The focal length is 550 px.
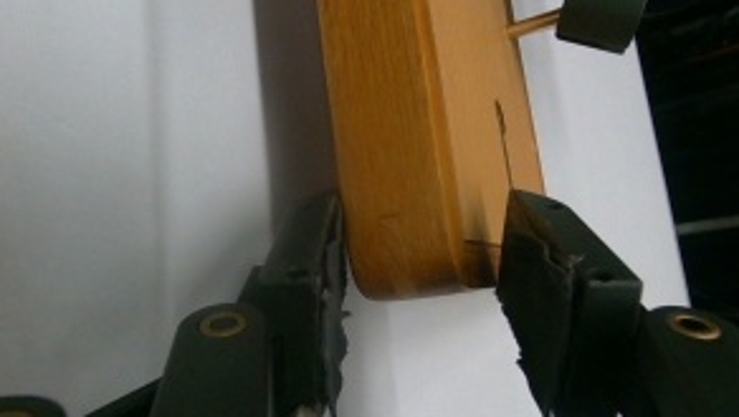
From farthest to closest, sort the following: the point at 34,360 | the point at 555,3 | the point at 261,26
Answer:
the point at 555,3
the point at 261,26
the point at 34,360

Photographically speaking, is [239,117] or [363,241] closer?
[363,241]

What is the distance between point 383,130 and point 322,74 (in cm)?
5.8

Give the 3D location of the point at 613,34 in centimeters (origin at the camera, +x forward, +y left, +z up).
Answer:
(16.9, -7.5, 5.4)

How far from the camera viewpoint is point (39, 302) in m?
0.085

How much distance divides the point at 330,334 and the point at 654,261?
37.7cm

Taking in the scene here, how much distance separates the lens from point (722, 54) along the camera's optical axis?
1431 millimetres

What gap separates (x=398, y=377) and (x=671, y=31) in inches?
64.24

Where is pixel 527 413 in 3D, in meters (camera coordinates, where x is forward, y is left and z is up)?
(0.200, -0.058, -0.075)

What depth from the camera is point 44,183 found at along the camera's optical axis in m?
0.089

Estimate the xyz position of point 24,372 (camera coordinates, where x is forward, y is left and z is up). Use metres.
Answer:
(0.081, 0.052, -0.025)

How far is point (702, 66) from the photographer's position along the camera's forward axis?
4.814 ft

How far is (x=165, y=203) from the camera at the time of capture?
0.105 meters

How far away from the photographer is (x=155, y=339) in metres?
0.098

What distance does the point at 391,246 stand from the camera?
9.2 centimetres

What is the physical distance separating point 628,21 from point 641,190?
274mm

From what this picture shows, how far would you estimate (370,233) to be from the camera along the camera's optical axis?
0.093 m

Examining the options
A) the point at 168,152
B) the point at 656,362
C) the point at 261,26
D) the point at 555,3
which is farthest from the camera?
the point at 555,3

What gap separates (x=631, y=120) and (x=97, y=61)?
414 millimetres

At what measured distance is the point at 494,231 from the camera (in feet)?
0.376

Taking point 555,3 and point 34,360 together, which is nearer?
point 34,360

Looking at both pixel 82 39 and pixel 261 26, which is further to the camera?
pixel 261 26
